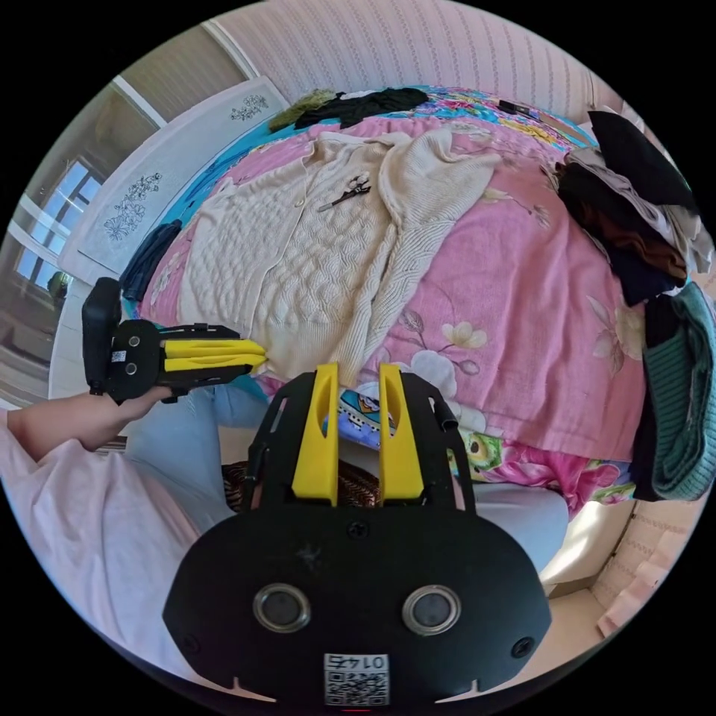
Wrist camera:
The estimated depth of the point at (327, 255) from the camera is 23.3 centimeters.
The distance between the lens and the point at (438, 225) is 18.4 centimeters.
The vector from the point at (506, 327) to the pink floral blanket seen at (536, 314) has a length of 3.8 centimeters.
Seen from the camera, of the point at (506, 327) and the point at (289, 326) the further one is the point at (289, 326).
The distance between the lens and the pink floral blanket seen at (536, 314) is 16.1 centimeters.
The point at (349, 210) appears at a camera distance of 24.7 centimeters.
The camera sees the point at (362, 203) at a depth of 24.3 centimeters.
